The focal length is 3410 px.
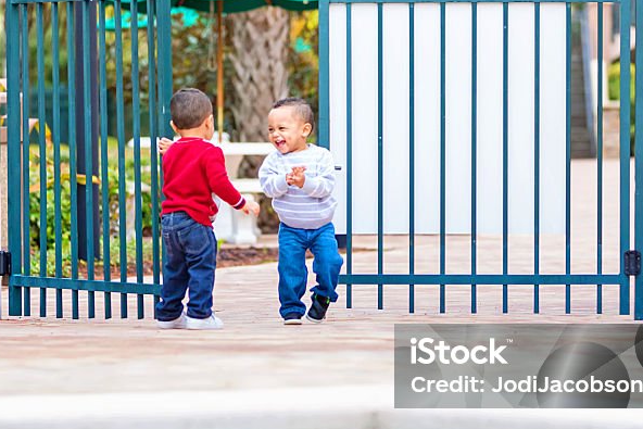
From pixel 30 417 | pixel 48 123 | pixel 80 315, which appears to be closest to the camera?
pixel 30 417

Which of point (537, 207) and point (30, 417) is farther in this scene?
point (537, 207)

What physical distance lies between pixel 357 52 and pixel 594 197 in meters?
25.2

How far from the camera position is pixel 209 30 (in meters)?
44.6

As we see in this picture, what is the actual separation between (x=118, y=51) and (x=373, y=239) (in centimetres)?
1339

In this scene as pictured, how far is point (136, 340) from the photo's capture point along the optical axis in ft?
44.5

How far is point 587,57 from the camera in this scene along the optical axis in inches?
2883

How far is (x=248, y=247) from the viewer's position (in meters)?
26.3

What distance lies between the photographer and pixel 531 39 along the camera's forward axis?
15.6 meters

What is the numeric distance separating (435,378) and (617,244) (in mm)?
15961

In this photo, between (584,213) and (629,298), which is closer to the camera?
(629,298)

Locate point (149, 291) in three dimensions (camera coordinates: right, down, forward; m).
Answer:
(-0.76, 0.34, 15.12)

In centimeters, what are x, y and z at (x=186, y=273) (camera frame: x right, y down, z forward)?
(-58, 25, 1463)

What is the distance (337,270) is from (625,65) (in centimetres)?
154

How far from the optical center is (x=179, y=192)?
14.3m

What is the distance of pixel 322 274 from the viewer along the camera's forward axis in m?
15.0

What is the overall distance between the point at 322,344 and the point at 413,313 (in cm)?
314

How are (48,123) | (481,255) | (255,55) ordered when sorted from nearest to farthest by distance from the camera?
(481,255), (255,55), (48,123)

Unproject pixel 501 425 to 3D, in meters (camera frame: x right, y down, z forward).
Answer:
(0.51, 0.60, 9.64)

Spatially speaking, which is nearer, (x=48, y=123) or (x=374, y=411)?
(x=374, y=411)

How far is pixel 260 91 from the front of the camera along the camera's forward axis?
33100 millimetres

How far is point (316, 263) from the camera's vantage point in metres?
15.1

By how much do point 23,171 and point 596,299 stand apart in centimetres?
338
